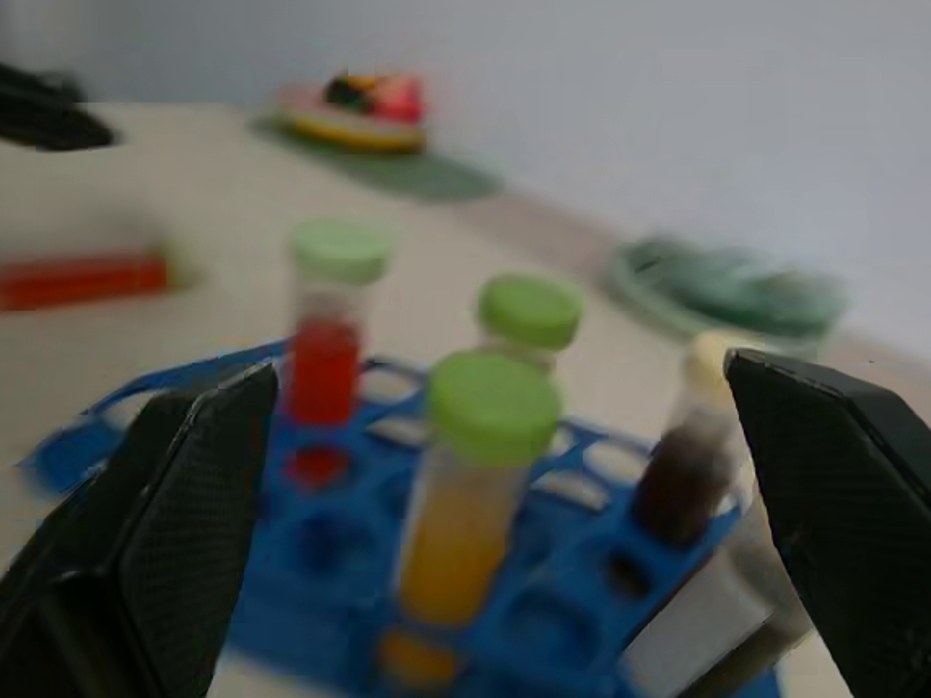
- 20 mm of clearance, enough for the green cap at 493,409?
- No.
